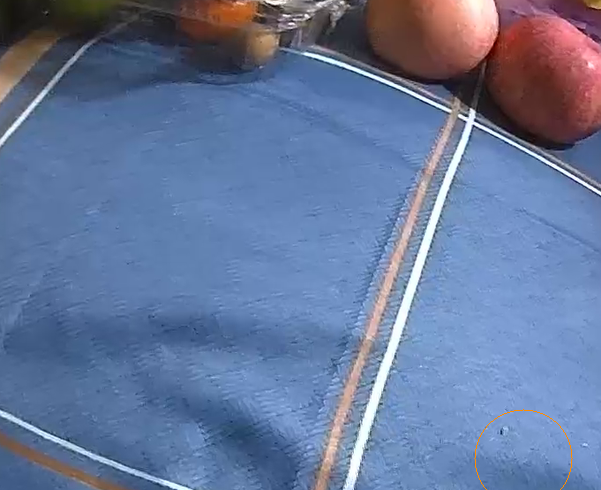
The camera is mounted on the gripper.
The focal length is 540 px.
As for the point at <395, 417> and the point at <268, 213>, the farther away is the point at <268, 213>.
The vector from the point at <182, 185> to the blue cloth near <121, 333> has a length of 68 mm.
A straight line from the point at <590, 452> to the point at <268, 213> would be 169 mm long.
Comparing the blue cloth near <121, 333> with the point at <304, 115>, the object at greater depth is the point at <304, 115>.
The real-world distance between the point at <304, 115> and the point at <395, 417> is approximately 150 mm.
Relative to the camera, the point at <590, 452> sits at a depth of 189 mm.
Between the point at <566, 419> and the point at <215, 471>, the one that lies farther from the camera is the point at <566, 419>.
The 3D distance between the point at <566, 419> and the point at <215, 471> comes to 144 mm.
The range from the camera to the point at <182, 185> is 225 mm.
